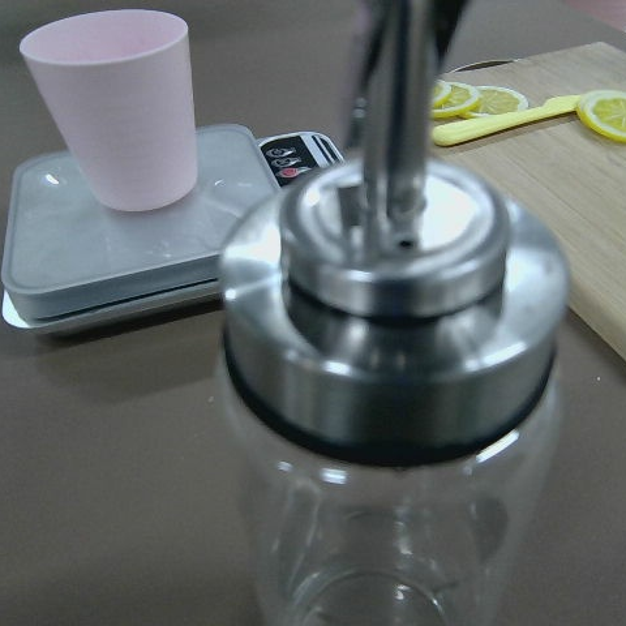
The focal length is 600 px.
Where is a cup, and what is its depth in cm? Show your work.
Position in the image: (111, 71)
Edge pixels: (53, 116), (192, 105)
Size in pixels = sqrt((192 - 53)^2 + (116 - 105)^2) = 139 px
True size ≈ 6.5 cm
Depth = focal length * true size / size in pixels = 600 * 6.5 / 139 = 28.1 cm
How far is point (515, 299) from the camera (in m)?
0.141
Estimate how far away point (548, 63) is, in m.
0.521
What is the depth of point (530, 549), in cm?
22.3
